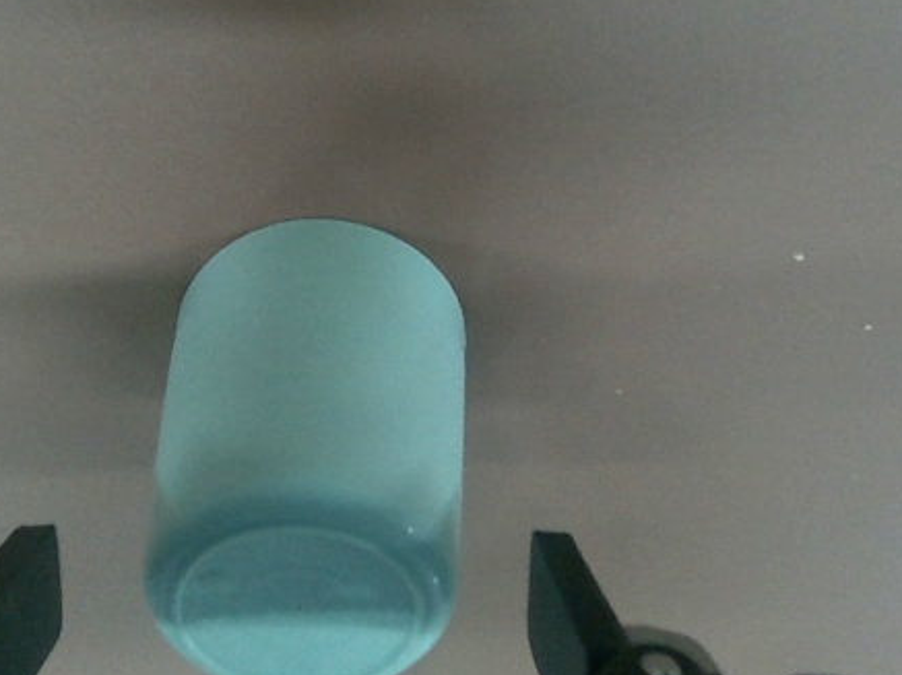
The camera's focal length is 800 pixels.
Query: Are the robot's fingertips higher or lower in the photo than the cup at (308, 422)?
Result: lower
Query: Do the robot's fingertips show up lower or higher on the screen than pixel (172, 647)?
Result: higher
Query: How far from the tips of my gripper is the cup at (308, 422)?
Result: 1.5 inches
